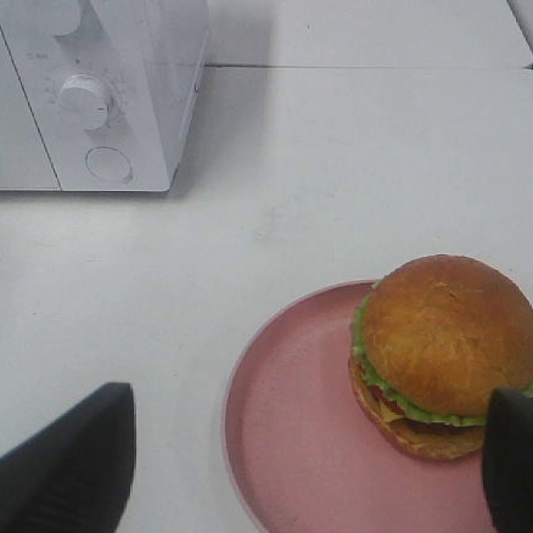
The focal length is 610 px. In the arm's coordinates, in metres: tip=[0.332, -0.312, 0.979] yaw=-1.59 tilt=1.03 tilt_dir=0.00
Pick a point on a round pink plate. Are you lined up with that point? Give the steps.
Round pink plate: pixel (291, 461)
Spot straight below the gripper: below the image
Gap right in the image ~ -0.014 m
Gap up in the image ~ 0.085 m
Image right, in the arm's axes = (cos(yaw), sin(yaw)) = (cos(-1.59), sin(-1.59)) = (-0.019, -1.000)
Image up, in the arm's axes = (-sin(yaw), cos(yaw)) = (1.000, -0.019)
Move = gap right * image right + gap up * image up = -0.014 * (-0.019, -1.000) + 0.085 * (1.000, -0.019) = (0.085, 0.012) m
Target = tip + move = (0.332, -0.312) + (0.085, 0.012) = (0.417, -0.300) m
Length of the move = sqrt(0.085**2 + 0.012**2) = 0.086 m
Lined up (within 0.02 m)? 0.086 >= 0.02, so no
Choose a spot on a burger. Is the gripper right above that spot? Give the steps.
Burger: pixel (450, 353)
Spot straight below the gripper: below the image
Gap right in the image ~ 0.072 m
Gap up in the image ~ 0.110 m
Image right, in the arm's axes = (cos(yaw), sin(yaw)) = (cos(-1.59), sin(-1.59)) = (-0.019, -1.000)
Image up, in the arm's axes = (-sin(yaw), cos(yaw)) = (1.000, -0.019)
Move = gap right * image right + gap up * image up = 0.072 * (-0.019, -1.000) + 0.110 * (1.000, -0.019) = (0.109, -0.074) m
Target = tip + move = (0.332, -0.312) + (0.109, -0.074) = (0.441, -0.386) m
Length of the move = sqrt(0.109**2 + (-0.074)**2) = 0.132 m
Lined up (within 0.02 m)? 0.132 >= 0.02, so no
